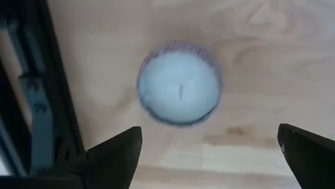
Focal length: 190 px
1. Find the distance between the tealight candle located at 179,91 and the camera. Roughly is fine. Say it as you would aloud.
One hundred thirty-four millimetres.
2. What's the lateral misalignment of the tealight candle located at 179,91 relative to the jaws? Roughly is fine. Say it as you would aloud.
Eighteen millimetres to the left.
